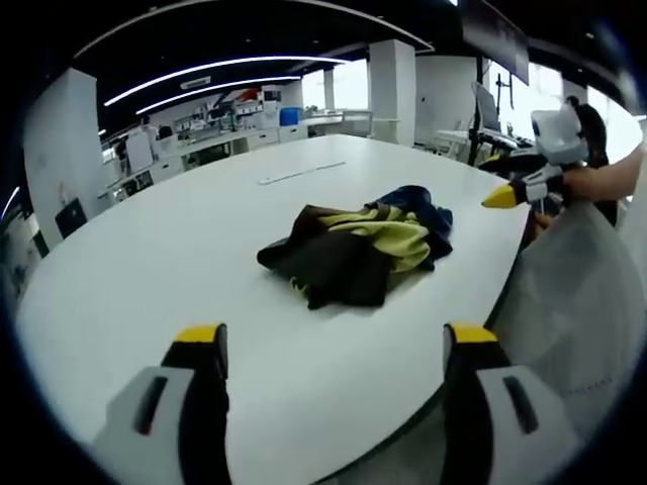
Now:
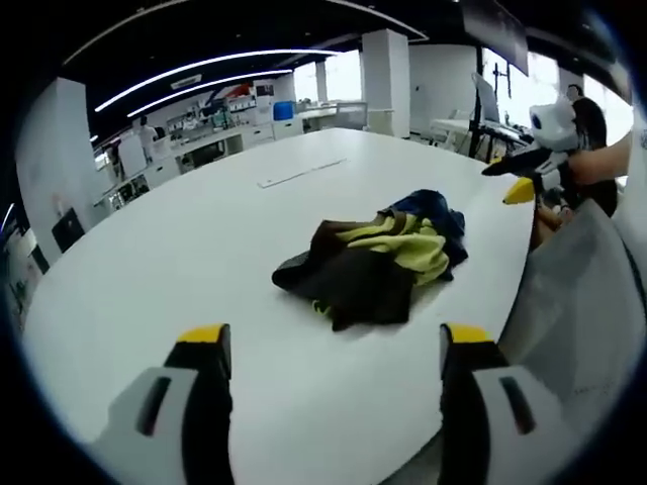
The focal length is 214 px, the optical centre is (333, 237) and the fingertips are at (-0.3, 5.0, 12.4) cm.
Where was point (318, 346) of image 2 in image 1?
[296, 323]
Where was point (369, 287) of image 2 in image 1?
[345, 267]
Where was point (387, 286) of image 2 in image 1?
[364, 268]
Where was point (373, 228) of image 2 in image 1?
[356, 216]
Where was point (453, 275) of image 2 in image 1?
[435, 266]
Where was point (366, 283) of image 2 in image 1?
[342, 263]
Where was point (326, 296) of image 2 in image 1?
[304, 274]
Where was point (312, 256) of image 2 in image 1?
[294, 237]
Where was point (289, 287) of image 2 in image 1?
[272, 265]
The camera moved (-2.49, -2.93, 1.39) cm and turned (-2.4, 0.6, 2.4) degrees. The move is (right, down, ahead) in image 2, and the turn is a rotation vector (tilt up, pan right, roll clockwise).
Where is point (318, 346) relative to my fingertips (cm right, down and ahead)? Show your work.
Match in image 1: (296, 323)
Lens distortion: too large to triangulate
Estimated depth ~ 19.9 cm
Right of the camera ~ -1.4 cm
Down from the camera ~ 11.2 cm
From the fingertips = (right, down, depth) - fingertips = (-1.4, 11.2, 19.9) - (-0.3, 5.0, 12.4) = (-1.1, 6.2, 7.5) cm
Between the fingers? no
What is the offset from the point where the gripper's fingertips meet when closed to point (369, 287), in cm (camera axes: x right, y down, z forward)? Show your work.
Match in image 1: (345, 267)
Lens distortion: small
Corrected for the turn = (345, 267) rotated by (2.4, -0.6, -2.4) degrees = (344, 257)
Parallax in y = 257 - 287 = -30 px
Pixels from centre = 257 - 237 = 20 px
Depth = (focal length * move down - pixels from centre * move ahead) / parallax = (214 * (-2.93) - 20 * 1.39) / (-30) = (-627.02 - 27.8) / (-30) = -654.82 / (-30) = 21.8 cm
Right of the camera ~ 3.8 cm
Down from the camera ~ 5.3 cm
From the fingertips = (right, down, depth) - fingertips = (3.8, 5.3, 21.8) - (-0.3, 5.0, 12.4) = (4.1, 0.3, 9.4) cm
Between the fingers? no
